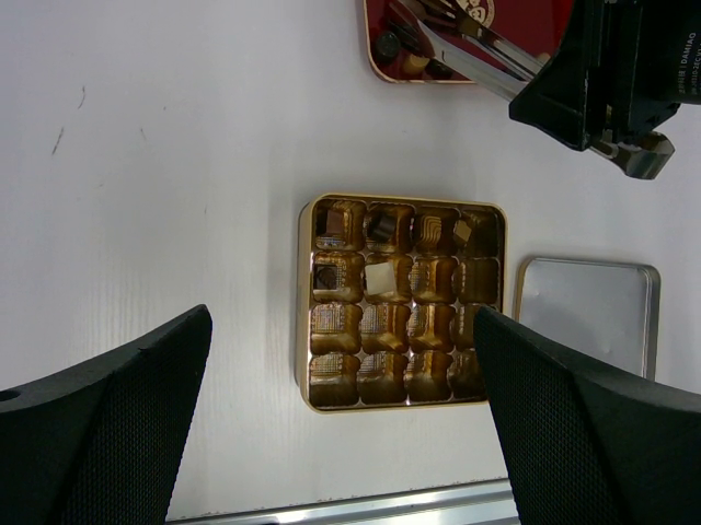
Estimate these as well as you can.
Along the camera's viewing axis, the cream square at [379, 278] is 38.9 cm out.
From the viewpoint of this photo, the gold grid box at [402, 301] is 39.6 cm away.
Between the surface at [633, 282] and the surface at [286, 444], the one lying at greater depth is the surface at [633, 282].
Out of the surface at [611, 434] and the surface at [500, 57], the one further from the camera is the surface at [500, 57].
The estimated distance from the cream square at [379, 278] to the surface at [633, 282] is 31.6 cm.
